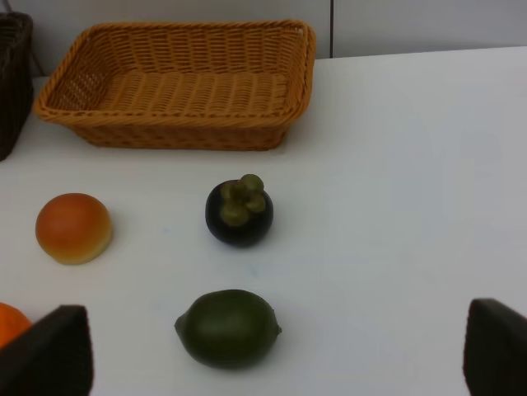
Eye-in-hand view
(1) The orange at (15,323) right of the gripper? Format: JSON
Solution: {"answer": false}
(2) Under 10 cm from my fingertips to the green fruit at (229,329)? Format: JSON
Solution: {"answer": false}
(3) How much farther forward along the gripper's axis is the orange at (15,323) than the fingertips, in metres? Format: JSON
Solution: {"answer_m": 0.222}
